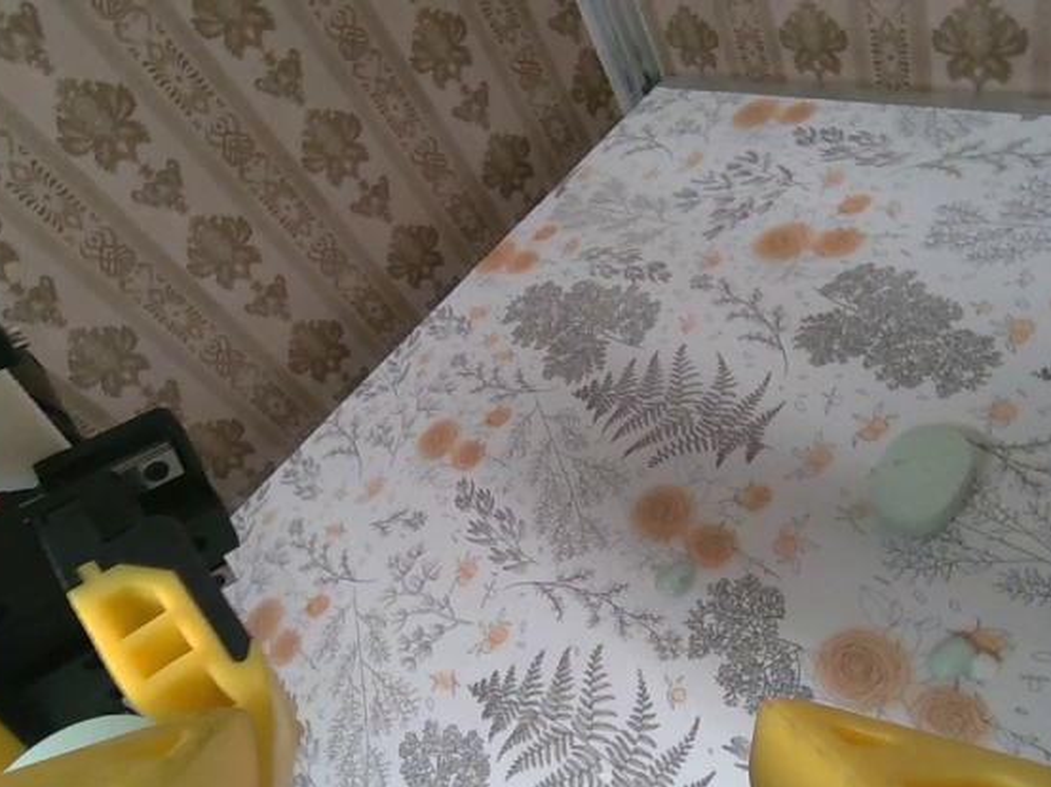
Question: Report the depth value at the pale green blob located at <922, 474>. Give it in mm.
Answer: 374 millimetres

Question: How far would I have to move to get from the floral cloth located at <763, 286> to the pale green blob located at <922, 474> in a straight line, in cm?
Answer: 21.2 centimetres

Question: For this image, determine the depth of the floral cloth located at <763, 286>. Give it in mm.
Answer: 537 millimetres

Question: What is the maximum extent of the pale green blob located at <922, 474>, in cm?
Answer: 6.3 centimetres

